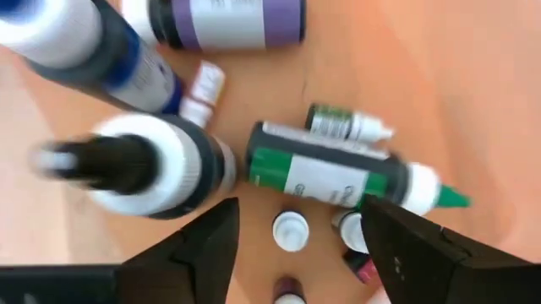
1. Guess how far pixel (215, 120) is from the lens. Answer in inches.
About 6.7 in.
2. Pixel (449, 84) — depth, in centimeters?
I'd estimate 17.0 cm.
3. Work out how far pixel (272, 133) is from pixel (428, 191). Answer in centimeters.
Around 7.8 cm, point to point.
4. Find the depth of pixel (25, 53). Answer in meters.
Roughly 0.076 m from the viewpoint.
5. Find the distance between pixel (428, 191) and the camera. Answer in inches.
5.0 in or so.
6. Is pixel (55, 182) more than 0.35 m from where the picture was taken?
No
